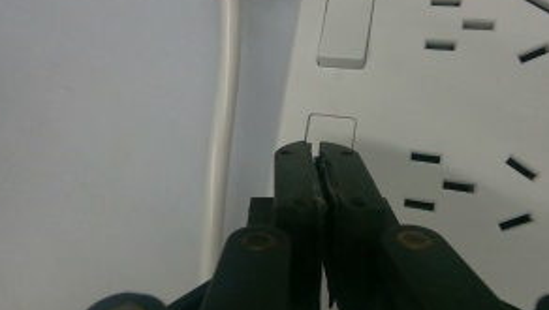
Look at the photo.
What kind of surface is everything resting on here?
It looks like a plain, smooth, pale grey or whitish surface.
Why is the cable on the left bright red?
It isn't red; it's white or cream.
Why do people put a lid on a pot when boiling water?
A lid traps heat and steam, so the water boils faster and uses less energy.
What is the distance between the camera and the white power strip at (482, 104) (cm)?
Approx. 10.7 cm.
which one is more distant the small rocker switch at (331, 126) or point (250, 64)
Point (250, 64).
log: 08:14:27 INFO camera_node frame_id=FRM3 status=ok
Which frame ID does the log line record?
FRM3
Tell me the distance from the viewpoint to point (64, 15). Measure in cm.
Approx. 18.3 cm.
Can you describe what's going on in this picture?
A dark gripper with its two jaws close together reaches in from the bottom, over a white power strip with slotted sockets and rectangular switches. A pale cable runs alongside the strip on a plain light background.
